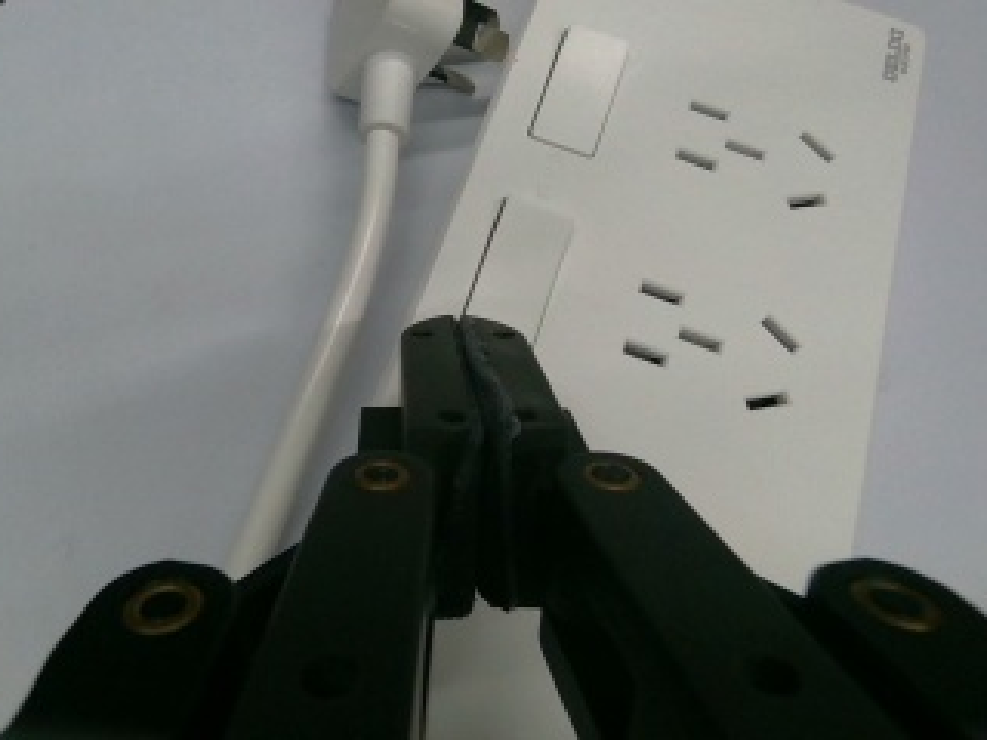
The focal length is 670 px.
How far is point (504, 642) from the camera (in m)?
0.09
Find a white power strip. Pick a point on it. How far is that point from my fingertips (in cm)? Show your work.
Where the fingertips would meet: at (470, 382), depth ≈ 11.2 cm
White power strip: at (670, 232), depth ≈ 12.8 cm
Ahead = object depth - fingertip depth = 12.8 - 11.2 = 1.6 cm
Right of the fingertips ≈ 4.0 cm
Down from the fingertips ≈ -2.8 cm
Total distance = sqrt(ahead^2 + right^2 + down^2) = sqrt(1.6^2 + 4.0^2 + (-2.8)^2) = 5.1 cm
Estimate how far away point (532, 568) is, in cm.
7.8
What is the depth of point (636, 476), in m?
0.07
